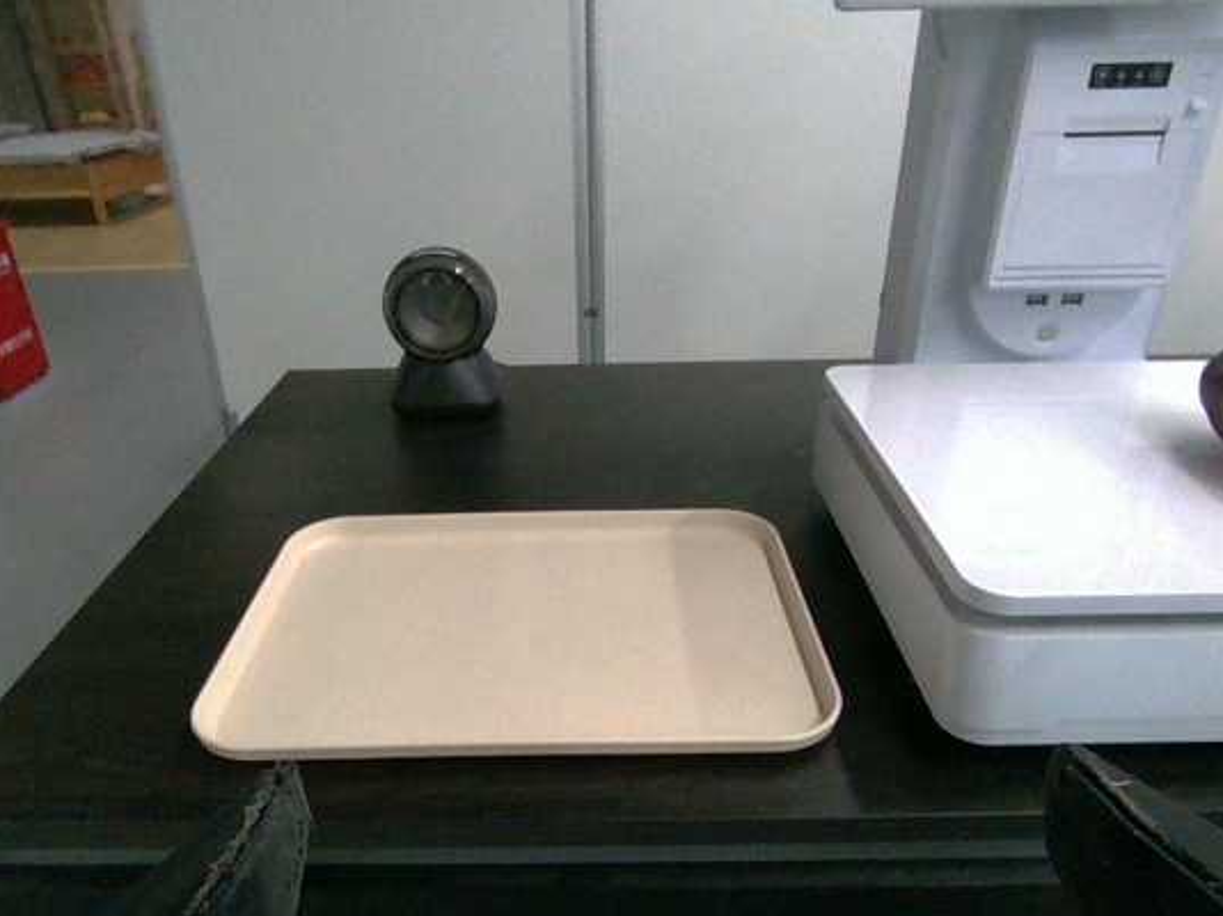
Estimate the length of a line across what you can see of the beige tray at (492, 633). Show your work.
Actual size: about 30.4 cm
Edge pixels: (233, 638), (815, 629)
Size in pixels = sqrt((815 - 233)^2 + (638 - 629)^2) = 582 px
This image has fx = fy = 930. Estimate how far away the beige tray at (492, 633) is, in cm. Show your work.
Distance = focal length * actual size / size in pixels = 930 * 30.4 / 582 = 48.6 cm
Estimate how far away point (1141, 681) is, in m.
0.374
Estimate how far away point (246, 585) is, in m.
0.555
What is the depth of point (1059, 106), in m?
0.557
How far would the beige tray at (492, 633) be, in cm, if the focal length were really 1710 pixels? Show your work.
Distance = focal length * actual size / size in pixels = 1710 * 30.4 / 582 = 89.3 cm
